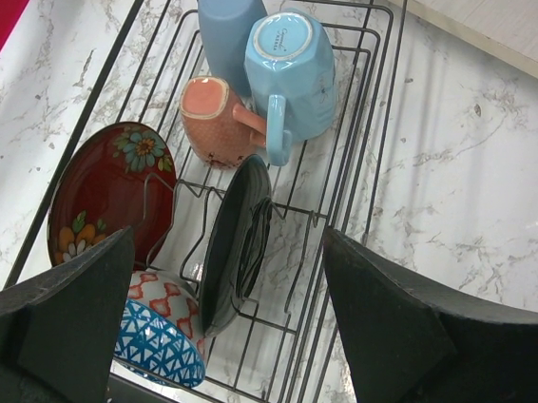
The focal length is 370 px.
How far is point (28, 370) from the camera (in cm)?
7.2
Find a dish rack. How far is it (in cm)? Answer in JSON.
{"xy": [270, 364], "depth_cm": 34.2}
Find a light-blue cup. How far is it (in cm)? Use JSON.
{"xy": [289, 62], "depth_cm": 28.6}
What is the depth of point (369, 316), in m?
0.099
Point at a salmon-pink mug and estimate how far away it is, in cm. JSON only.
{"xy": [224, 131], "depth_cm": 32.8}
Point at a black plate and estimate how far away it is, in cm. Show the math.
Pixel: (239, 236)
Endpoints: (215, 333), (259, 156)
Size in the image = √((259 - 215)² + (333 - 156)²) = 182 px
Actual size ≈ 13.7 cm
Depth = focal length × actual size / size in the image = 370 × 13.7 / 182 = 27.9 cm
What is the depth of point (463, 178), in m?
0.359
